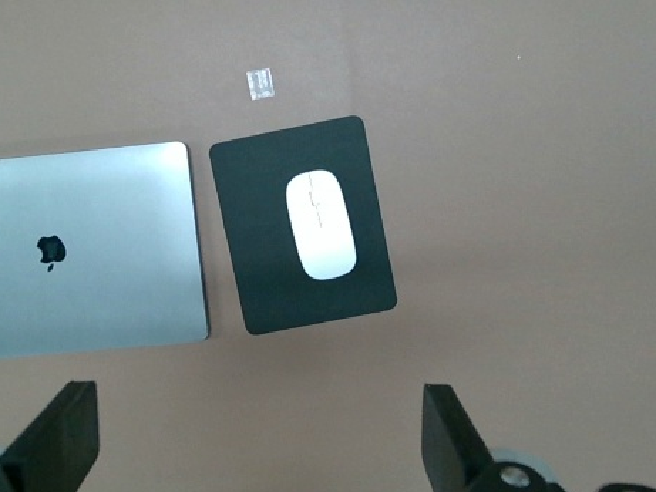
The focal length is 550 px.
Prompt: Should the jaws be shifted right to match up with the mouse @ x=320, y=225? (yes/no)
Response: yes

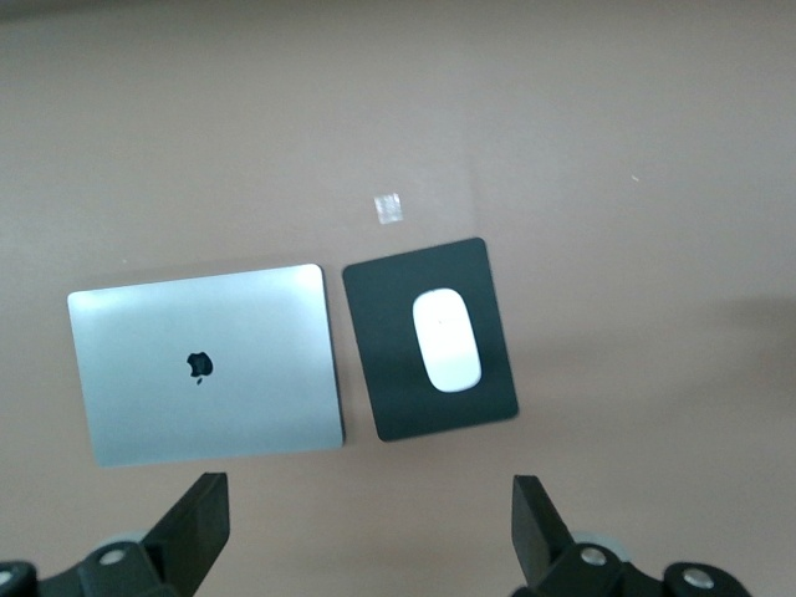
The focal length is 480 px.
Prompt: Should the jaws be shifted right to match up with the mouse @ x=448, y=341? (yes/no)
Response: yes

